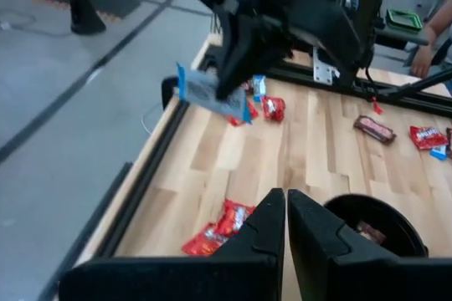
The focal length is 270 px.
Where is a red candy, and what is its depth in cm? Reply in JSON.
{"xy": [273, 104], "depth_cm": 62.7}
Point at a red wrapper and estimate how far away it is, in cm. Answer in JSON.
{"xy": [428, 137], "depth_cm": 64.9}
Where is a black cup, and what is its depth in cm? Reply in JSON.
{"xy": [356, 208], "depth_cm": 38.6}
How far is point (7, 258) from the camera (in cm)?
109.1
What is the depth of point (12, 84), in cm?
175.3
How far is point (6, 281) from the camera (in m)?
1.04
